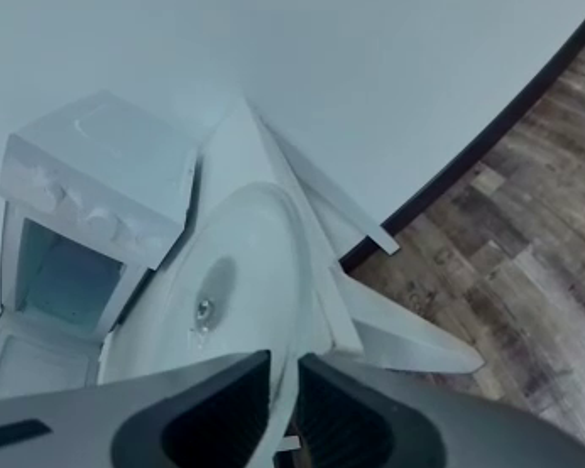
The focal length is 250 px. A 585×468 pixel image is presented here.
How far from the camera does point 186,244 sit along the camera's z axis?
0.345 metres

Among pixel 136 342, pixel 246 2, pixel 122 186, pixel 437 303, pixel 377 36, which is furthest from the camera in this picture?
pixel 437 303

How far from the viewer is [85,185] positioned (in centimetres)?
24.3

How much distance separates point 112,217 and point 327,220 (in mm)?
658

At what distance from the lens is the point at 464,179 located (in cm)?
86.1

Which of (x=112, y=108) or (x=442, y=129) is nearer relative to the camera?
(x=112, y=108)

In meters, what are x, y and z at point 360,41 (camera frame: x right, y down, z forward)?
(0.169, -0.468, 0.520)

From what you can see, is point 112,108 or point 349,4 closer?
point 112,108

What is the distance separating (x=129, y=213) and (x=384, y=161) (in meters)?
0.697

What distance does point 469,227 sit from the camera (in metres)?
0.794

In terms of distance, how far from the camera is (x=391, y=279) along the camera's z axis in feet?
3.000

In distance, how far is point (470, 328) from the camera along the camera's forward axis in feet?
2.208

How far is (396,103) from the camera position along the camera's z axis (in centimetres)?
63.7

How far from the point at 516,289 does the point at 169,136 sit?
3.346 feet

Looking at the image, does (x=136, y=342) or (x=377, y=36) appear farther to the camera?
(x=377, y=36)

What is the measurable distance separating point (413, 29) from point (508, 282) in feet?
2.552

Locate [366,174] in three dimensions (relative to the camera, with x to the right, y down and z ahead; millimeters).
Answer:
(227, -181, 756)

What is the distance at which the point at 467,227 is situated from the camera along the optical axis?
79.9cm

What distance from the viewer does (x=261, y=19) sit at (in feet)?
1.487

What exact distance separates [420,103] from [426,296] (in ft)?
2.030

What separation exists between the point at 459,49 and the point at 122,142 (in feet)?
2.879

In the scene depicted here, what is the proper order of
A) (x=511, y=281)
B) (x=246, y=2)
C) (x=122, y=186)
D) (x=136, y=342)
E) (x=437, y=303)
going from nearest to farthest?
(x=122, y=186)
(x=136, y=342)
(x=246, y=2)
(x=511, y=281)
(x=437, y=303)

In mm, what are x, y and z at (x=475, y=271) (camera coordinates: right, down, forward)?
(596, 125, 728)
